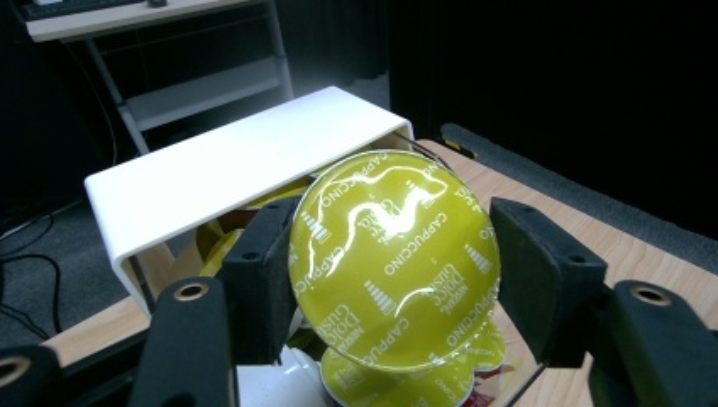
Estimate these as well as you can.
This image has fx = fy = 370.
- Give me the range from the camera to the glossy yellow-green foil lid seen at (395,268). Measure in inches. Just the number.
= 2.9
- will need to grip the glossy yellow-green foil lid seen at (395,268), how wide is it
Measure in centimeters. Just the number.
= 4.5
